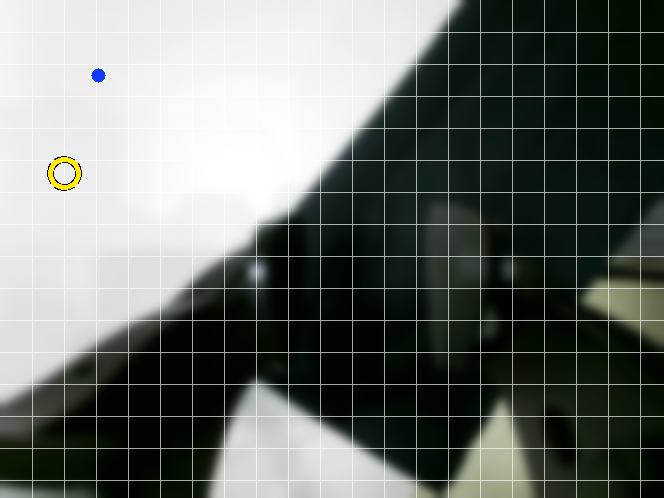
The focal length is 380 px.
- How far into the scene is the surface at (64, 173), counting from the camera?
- 165 mm
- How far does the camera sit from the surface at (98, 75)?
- 163 mm
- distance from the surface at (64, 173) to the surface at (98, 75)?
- 42 mm
